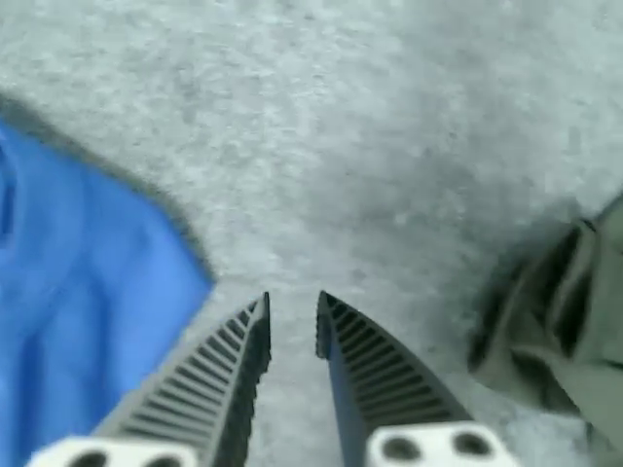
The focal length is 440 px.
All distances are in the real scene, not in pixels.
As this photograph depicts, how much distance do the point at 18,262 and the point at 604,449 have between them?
267 mm

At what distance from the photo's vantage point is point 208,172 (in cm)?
16.7

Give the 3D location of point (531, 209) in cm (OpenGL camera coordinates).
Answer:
(9.3, 0.8, -18.0)

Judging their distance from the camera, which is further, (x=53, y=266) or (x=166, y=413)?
(x=53, y=266)

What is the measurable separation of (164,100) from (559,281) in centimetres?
17.1

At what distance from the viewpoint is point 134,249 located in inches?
6.32

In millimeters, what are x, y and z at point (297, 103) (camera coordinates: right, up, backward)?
(-2, 47, -163)

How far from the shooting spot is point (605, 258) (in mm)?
180

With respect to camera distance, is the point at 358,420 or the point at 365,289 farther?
the point at 365,289

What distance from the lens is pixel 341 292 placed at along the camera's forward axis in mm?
185

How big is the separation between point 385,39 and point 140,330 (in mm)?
141

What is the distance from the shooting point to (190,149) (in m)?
0.17

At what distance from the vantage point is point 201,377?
9.3cm

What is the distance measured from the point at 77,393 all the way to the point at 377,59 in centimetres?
17.0

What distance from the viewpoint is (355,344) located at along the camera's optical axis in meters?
0.11

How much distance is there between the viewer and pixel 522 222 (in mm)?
181
